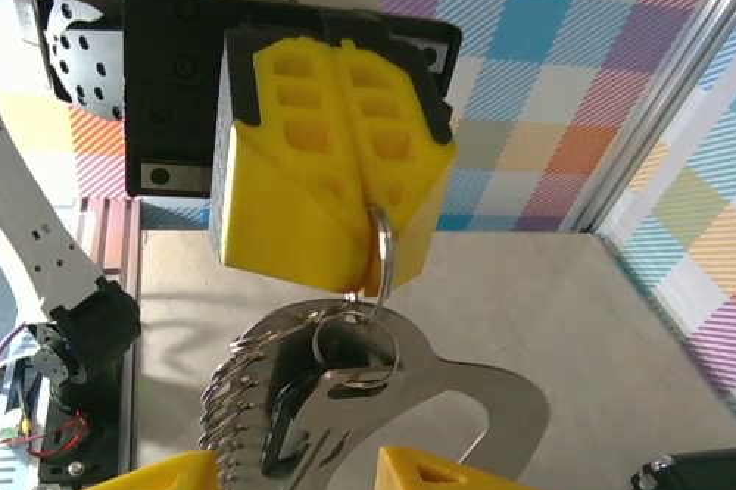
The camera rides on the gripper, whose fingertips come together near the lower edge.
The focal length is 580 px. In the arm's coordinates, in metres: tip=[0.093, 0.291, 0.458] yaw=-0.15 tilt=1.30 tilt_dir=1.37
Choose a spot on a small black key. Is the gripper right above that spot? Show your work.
Small black key: pixel (284, 425)
Where the gripper would land: below the image
Offset right in the image ~ 0.004 m
Offset up in the image ~ 0.028 m
Image right, in the arm's axes = (cos(yaw), sin(yaw)) = (cos(-0.15), sin(-0.15)) = (0.989, -0.149)
Image up, in the arm's axes = (-sin(yaw), cos(yaw)) = (0.149, 0.989)
Move = offset right * image right + offset up * image up = 0.004 * (0.989, -0.149) + 0.028 * (0.149, 0.989) = (0.008, 0.027) m
Goal = tip + move = (0.093, 0.291) + (0.008, 0.027) = (0.101, 0.318) m
Length of the move = sqrt(0.008**2 + 0.027**2) = 0.028 m
Lined up (within 0.02 m)? 0.028 >= 0.02, so no
